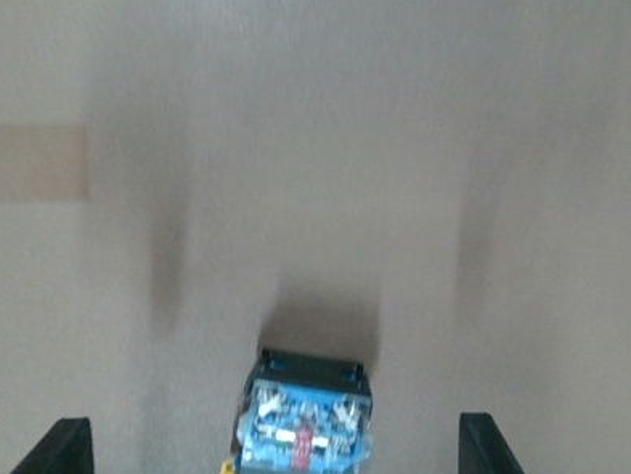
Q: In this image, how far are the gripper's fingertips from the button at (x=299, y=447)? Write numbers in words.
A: one centimetre
